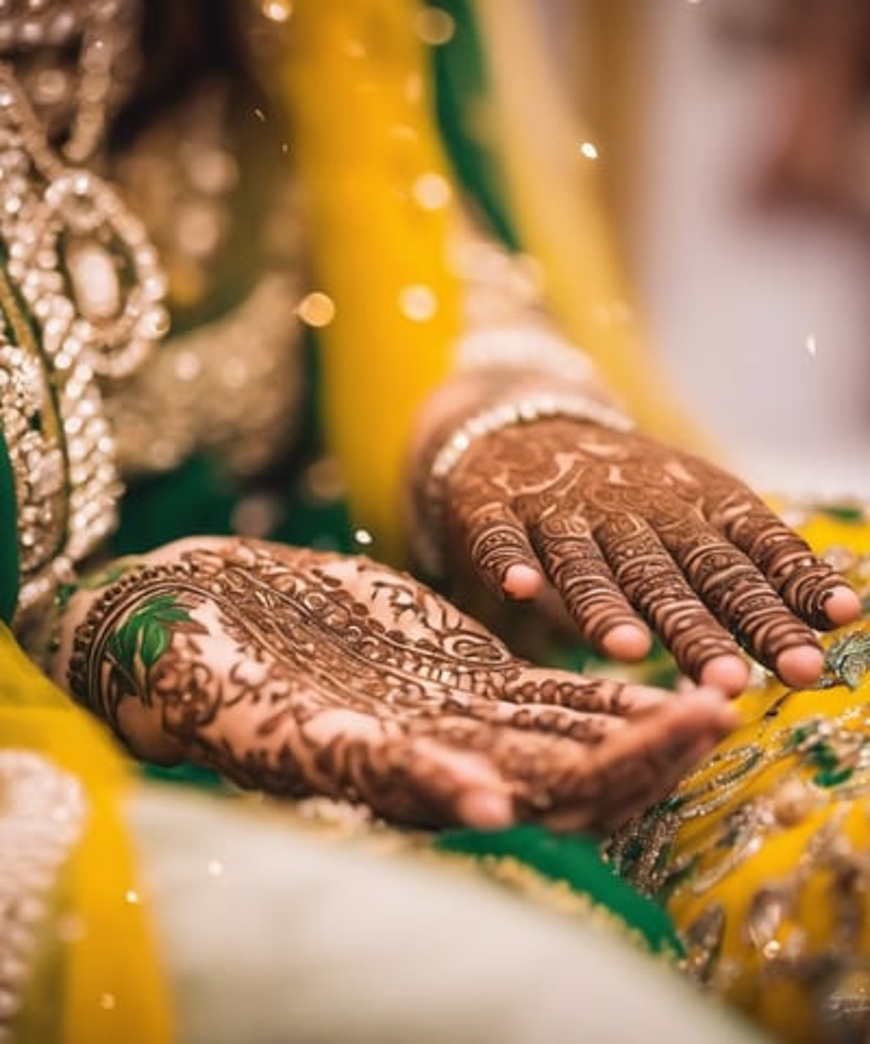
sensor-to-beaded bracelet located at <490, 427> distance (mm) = 598
